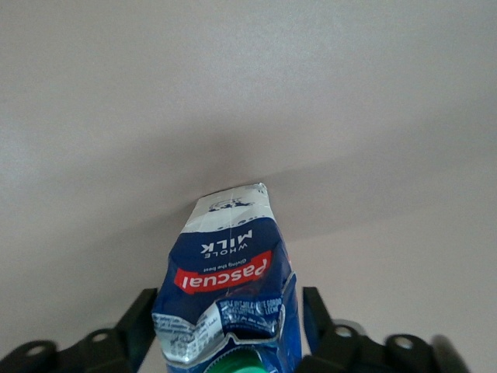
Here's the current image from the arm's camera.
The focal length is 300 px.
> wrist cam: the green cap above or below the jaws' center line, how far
Down 2 cm
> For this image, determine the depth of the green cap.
14 cm
